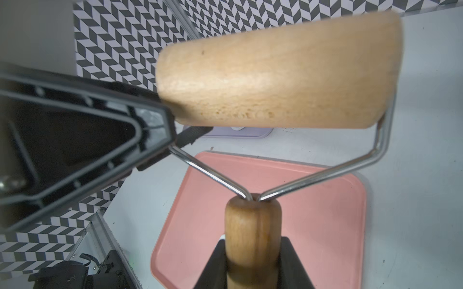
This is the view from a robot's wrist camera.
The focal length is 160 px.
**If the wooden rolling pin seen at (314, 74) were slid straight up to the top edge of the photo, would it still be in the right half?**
yes

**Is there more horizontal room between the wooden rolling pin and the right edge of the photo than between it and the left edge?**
no

